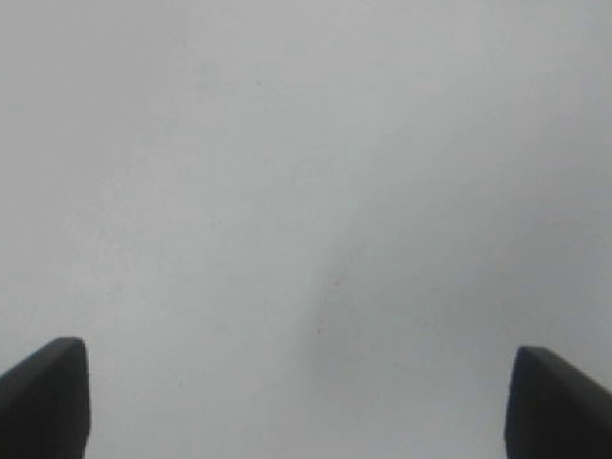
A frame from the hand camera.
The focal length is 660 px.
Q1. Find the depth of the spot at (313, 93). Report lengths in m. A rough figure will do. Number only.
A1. 0.29

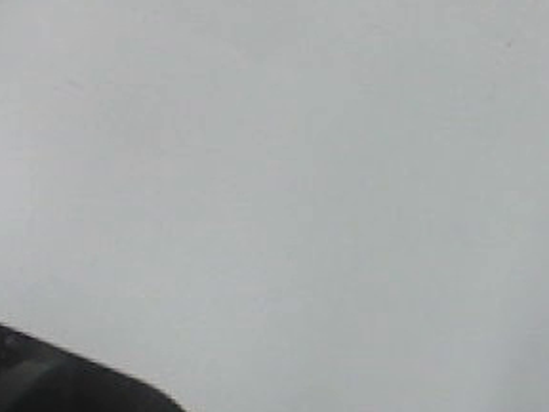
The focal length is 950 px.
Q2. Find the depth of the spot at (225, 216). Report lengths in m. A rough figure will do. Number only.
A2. 0.34

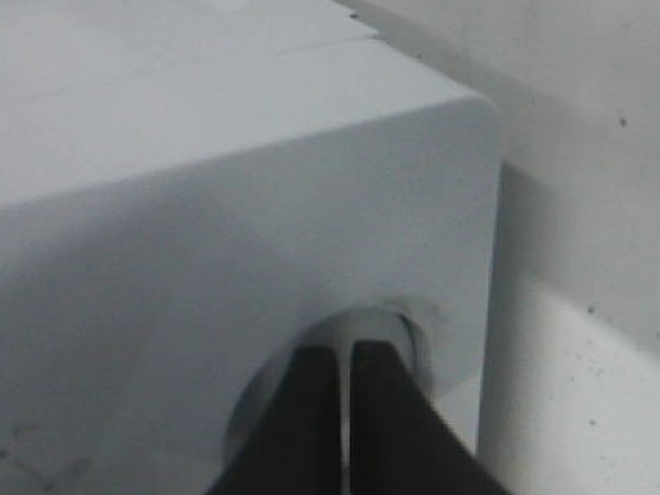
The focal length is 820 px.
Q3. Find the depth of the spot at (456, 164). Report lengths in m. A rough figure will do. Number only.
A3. 0.11

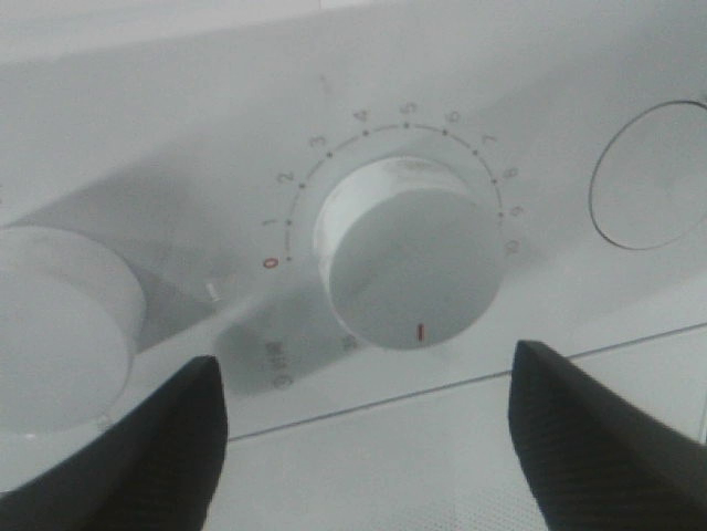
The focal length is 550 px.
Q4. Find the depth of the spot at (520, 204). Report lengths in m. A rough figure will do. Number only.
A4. 0.12

